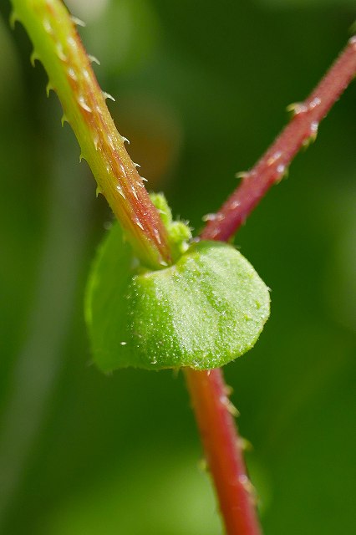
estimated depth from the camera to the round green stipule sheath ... 7.5 cm
